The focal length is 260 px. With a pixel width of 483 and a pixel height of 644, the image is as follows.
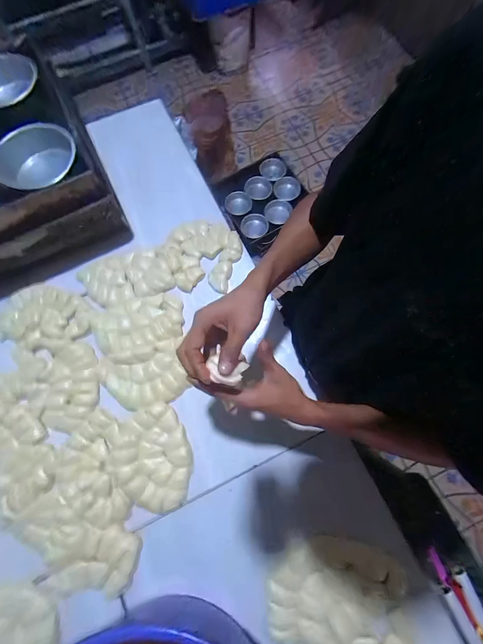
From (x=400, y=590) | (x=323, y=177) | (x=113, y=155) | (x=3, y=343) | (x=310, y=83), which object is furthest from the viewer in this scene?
(x=310, y=83)

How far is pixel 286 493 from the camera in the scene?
0.485 m

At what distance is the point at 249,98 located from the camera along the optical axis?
1923mm

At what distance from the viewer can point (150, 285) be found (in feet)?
1.931

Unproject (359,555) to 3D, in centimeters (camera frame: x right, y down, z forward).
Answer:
(20.7, 40.9, 44.8)

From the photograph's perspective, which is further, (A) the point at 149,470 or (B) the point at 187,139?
(B) the point at 187,139

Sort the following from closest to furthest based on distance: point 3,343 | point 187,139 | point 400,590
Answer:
point 400,590, point 3,343, point 187,139

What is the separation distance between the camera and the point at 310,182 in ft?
5.543

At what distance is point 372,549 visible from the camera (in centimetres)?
44.8

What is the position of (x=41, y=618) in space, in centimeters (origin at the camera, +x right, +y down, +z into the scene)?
(-34.3, 51.0, 43.9)

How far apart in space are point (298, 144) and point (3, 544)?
7.709ft

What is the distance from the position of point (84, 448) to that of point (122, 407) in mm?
102

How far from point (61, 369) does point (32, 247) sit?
272 mm

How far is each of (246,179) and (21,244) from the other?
4.474 ft

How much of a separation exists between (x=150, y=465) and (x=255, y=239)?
128.7 centimetres

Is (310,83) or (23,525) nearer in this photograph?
(23,525)

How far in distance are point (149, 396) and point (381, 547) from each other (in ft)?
1.652

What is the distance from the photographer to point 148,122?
62.4 centimetres

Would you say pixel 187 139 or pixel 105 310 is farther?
pixel 187 139

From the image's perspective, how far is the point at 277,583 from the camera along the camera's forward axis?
1.445 feet

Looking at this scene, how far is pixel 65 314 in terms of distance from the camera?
1.919 feet

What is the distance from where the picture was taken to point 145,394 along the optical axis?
52.9 centimetres

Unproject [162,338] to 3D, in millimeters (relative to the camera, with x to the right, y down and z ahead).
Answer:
(-172, 35, 552)
